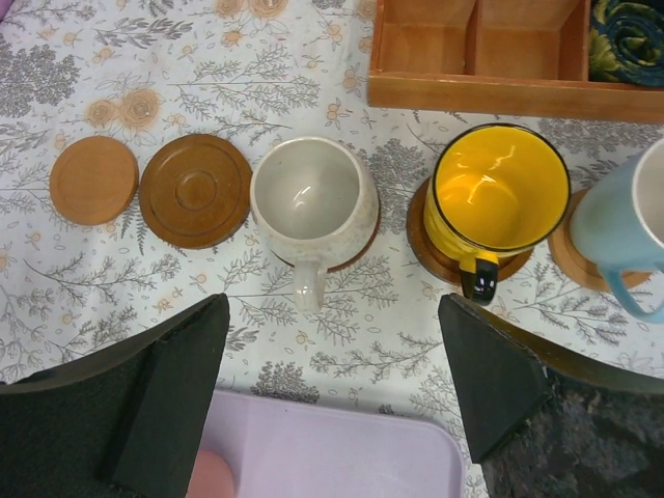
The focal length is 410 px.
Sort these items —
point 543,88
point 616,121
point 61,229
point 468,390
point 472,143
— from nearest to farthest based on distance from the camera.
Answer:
point 468,390, point 472,143, point 543,88, point 616,121, point 61,229

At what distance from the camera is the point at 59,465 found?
62 millimetres

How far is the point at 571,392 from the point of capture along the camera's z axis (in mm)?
67

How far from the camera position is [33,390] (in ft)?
0.195

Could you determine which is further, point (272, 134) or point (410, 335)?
point (272, 134)

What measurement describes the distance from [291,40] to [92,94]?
0.211 metres

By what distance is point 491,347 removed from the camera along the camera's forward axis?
101 millimetres

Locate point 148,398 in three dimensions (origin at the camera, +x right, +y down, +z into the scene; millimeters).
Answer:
(-40, 31, 87)

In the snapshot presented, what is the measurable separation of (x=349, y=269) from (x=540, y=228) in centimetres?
15.5

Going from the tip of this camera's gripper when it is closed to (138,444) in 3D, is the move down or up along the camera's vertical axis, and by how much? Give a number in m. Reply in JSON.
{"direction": "down", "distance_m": 0.021}

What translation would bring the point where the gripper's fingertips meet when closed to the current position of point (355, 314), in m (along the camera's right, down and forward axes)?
(0.018, 0.034, 0.203)

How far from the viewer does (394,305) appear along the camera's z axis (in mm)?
350

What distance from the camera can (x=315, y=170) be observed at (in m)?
0.330

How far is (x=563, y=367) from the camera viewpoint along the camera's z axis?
0.079 metres

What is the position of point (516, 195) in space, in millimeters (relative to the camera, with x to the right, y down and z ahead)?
(150, -48, 335)

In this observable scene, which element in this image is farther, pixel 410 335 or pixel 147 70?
pixel 147 70

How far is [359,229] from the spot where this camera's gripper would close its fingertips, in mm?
138

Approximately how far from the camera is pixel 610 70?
0.309 m

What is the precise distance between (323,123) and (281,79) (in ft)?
0.210

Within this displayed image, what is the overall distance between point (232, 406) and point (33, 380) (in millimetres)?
295

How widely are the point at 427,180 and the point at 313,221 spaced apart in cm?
10.5

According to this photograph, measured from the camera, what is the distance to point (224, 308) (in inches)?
5.80

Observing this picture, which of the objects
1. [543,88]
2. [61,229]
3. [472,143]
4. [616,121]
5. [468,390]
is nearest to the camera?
[468,390]

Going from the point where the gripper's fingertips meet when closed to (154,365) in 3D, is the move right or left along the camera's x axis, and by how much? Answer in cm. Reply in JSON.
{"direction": "left", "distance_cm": 4.0}

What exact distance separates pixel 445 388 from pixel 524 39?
0.325m

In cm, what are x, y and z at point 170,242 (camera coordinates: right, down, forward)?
(-15.0, -1.0, 36.7)

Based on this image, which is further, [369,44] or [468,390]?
[369,44]
